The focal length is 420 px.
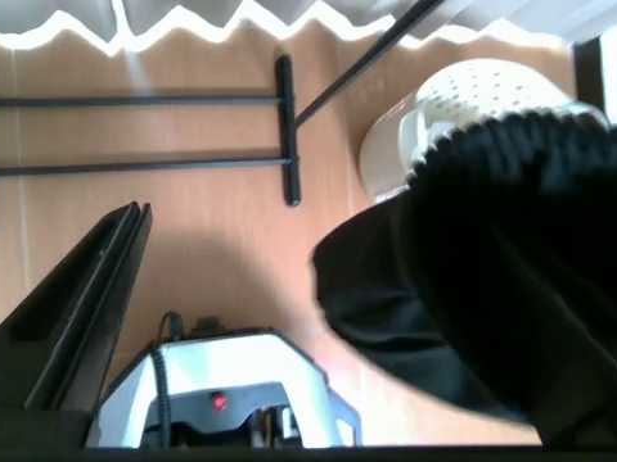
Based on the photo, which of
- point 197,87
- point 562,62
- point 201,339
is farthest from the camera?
point 562,62

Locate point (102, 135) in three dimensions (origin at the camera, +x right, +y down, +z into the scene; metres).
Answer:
(-0.511, -0.238, 0.995)

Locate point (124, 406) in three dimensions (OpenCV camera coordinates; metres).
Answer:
(-0.371, 0.354, 0.809)

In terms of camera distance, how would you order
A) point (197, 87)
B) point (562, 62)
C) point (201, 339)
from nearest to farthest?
point (201, 339) < point (197, 87) < point (562, 62)

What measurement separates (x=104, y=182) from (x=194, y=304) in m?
0.378

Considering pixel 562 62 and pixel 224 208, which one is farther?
pixel 562 62

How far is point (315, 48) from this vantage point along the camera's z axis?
1199mm

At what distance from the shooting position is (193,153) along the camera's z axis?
1.065m

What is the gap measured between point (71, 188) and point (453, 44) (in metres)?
1.189

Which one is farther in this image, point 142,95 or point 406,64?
point 406,64

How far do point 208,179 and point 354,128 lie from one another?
0.442m

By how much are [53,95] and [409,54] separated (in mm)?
1000

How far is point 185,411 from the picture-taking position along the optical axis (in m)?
0.836

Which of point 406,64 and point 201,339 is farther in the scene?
point 406,64

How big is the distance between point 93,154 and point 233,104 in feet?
1.248

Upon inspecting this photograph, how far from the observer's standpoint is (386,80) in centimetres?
126.0

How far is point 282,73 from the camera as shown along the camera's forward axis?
3.712 ft

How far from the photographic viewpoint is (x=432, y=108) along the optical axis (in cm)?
122.5

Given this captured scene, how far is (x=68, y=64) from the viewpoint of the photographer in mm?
980

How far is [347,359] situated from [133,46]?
39.67 inches

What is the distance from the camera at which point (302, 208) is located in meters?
1.151

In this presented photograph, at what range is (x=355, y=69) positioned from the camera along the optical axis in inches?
29.96

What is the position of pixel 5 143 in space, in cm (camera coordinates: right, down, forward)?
(-71.6, -20.9, 92.6)
